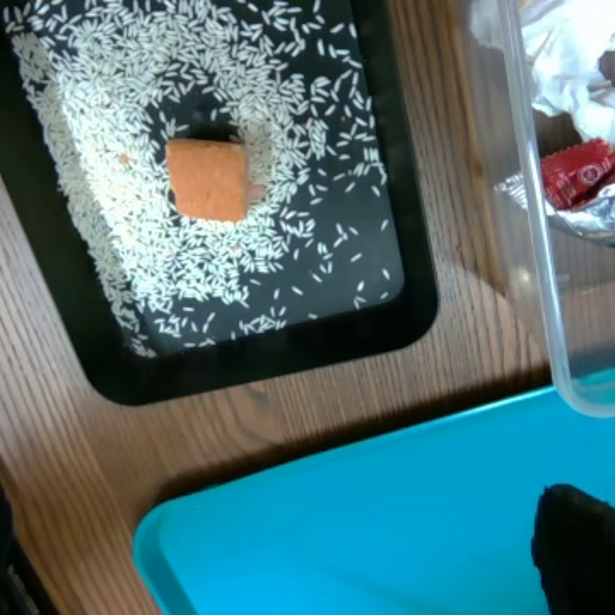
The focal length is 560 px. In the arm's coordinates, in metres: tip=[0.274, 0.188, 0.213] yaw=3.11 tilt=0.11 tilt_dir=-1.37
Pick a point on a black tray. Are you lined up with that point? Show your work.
Black tray: pixel (132, 378)
Spot straight below the gripper: (283, 235)
Offset right in the image ≈ -0.084 m
Offset up in the image ≈ -0.081 m
Image right, in the arm's axes = (cos(yaw), sin(yaw)) = (cos(3.11), sin(3.11)) = (-1.000, 0.032)
Image up, in the arm's axes = (-sin(yaw), cos(yaw)) = (-0.032, -1.000)
Move = offset right × image right + offset up × image up = -0.084 × (-1.000, 0.032) + (-0.081) × (-0.032, -1.000) = (0.087, 0.078) m
Goal = tip + move = (0.274, 0.188) + (0.087, 0.078) = (0.361, 0.266) m
Length of the move = √(0.087² + 0.078²) = 0.117 m
Lined up (within 0.02 m)? 0.117 ≥ 0.02, so no
